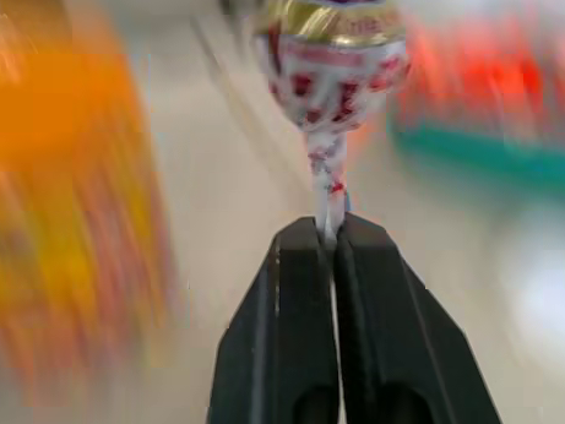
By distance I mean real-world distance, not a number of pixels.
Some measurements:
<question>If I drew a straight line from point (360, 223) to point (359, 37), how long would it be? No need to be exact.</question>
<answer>Around 3 centimetres, point to point.</answer>
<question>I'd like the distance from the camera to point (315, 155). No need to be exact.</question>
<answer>Depth: 9 centimetres.</answer>
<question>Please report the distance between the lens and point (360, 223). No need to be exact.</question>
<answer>The camera is 9 centimetres from point (360, 223).</answer>
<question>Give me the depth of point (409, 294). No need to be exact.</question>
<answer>About 7 centimetres from the camera.</answer>
